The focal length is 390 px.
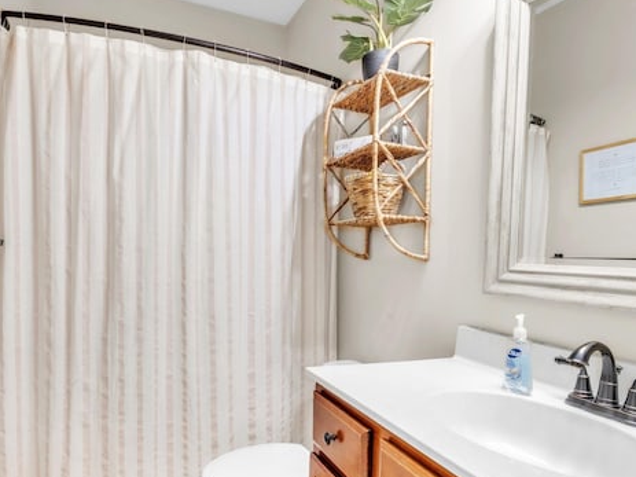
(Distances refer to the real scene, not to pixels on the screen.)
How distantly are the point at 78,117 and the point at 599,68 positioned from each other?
1629mm

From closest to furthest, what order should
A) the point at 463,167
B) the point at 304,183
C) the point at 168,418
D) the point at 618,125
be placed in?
the point at 618,125 → the point at 463,167 → the point at 168,418 → the point at 304,183

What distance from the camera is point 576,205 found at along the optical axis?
101cm

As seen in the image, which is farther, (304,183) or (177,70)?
(304,183)

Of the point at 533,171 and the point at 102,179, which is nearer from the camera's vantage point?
the point at 533,171

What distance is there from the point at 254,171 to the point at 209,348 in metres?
0.80

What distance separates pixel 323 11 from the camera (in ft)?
6.87

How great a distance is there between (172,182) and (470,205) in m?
1.12

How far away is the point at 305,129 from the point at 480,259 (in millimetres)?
1036

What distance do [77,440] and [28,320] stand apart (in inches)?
19.6

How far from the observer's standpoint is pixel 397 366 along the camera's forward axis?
1.13 m

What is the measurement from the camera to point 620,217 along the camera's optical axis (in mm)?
926

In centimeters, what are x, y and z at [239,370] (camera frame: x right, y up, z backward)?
(-35, -59, -169)

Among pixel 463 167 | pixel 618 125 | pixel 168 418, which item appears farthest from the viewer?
pixel 168 418

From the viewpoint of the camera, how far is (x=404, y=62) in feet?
5.07

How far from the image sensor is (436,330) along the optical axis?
1.37 m

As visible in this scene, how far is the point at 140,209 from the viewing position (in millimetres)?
1519

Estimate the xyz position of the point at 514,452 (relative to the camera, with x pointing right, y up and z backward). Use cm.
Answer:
(42, -47, -88)

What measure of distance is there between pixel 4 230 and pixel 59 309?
344 mm

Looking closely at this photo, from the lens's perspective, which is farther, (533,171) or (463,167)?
(463,167)

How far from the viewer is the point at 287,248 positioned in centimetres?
183

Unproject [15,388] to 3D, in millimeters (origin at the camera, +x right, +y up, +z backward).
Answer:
(-1110, -550, -1316)

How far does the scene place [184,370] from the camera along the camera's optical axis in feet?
5.19
